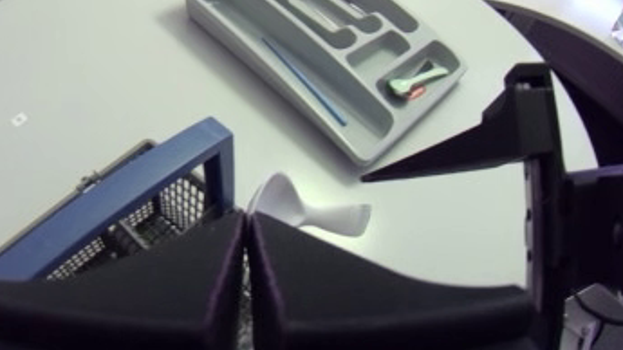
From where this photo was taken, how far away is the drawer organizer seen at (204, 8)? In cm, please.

47.5 cm from the camera.

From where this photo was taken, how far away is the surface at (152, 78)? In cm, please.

46.4 cm from the camera.

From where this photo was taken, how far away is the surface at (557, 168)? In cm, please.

16.1 cm from the camera.

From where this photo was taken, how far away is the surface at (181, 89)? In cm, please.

46.7 cm from the camera.

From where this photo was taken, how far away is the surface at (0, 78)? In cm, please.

40.3 cm from the camera.

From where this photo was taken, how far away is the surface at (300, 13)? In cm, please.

57.1 cm from the camera.

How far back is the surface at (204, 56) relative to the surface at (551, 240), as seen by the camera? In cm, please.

It's 34.3 cm farther away.

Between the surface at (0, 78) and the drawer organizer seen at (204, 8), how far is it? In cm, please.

They're about 28.9 cm apart.

